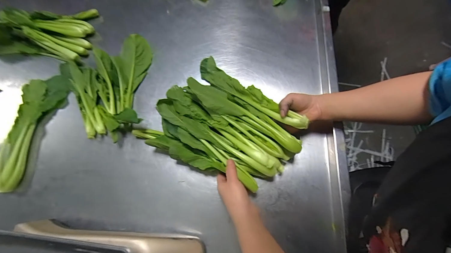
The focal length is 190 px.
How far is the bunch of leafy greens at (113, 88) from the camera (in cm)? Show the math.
Edges: (93, 47), (122, 130)
Actual size ≈ 21.9 cm
Size in the image = sqrt((122 - 93)^2 + (130 - 47)^2) = 88 px
Distance from the camera = focal length * actual size / size in the image = 190 * 21.9 / 88 = 47.3 cm
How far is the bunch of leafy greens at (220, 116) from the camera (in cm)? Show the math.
Edges: (165, 93), (283, 168)
Actual size ≈ 31.1 cm
Size in the image = sqrt((283 - 165)^2 + (168 - 93)^2) = 140 px
Distance from the camera = focal length * actual size / size in the image = 190 * 31.1 / 140 = 42.2 cm
